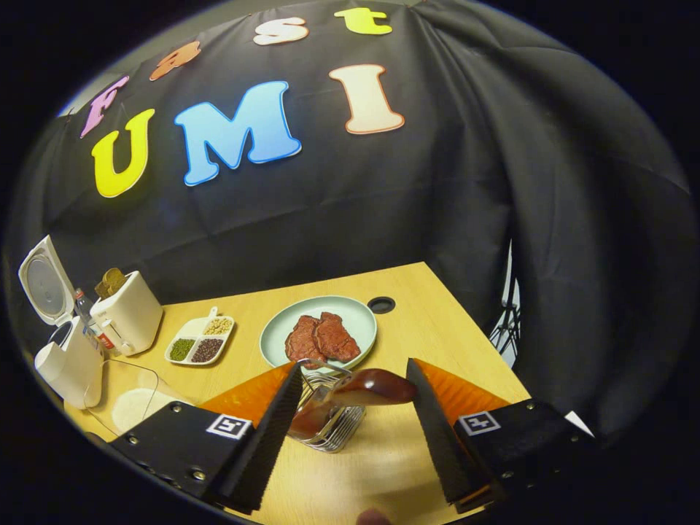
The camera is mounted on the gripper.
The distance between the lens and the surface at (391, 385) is 0.094 m.
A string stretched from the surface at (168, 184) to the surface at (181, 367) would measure 0.558 m.
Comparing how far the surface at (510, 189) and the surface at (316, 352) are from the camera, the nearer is the surface at (316, 352).
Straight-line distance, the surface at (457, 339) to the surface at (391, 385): 0.280 m.
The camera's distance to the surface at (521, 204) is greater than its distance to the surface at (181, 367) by 0.125 m.
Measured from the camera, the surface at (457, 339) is 0.321 m away.
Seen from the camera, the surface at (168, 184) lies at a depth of 0.494 m.
